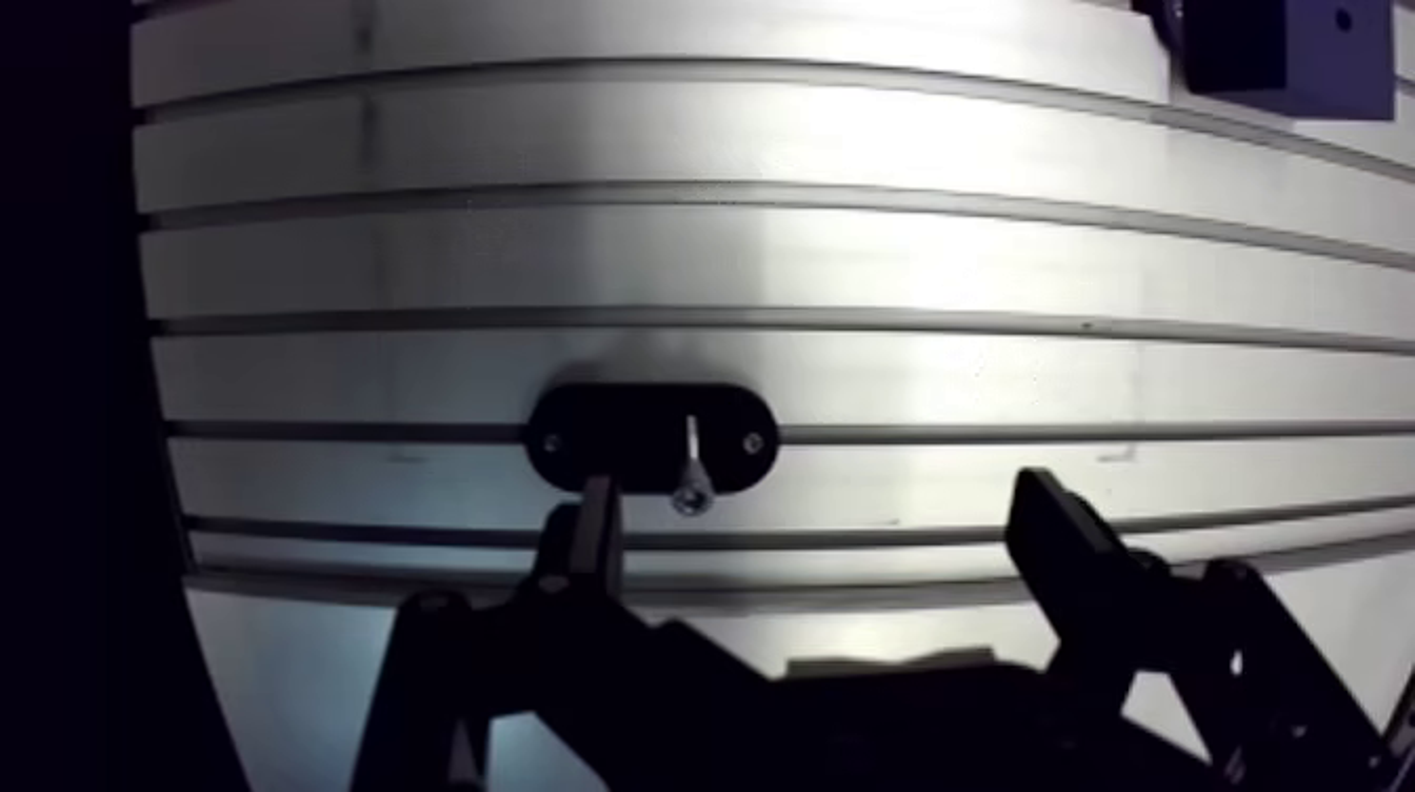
Q: Scanning this photo from bottom to top, which do you reach first, the dark blue block at x=1274, y=47 or the small shiny bolt at x=691, y=464?
A: the small shiny bolt
Q: Zoomed in at the bottom of this image and scrolling up, which of the small shiny bolt at x=691, y=464 or the dark blue block at x=1274, y=47 comes into view first?
A: the small shiny bolt
Q: If a vertical line swept across the image from right to left, which would it hit last: the dark blue block at x=1274, y=47 or the small shiny bolt at x=691, y=464?
A: the small shiny bolt
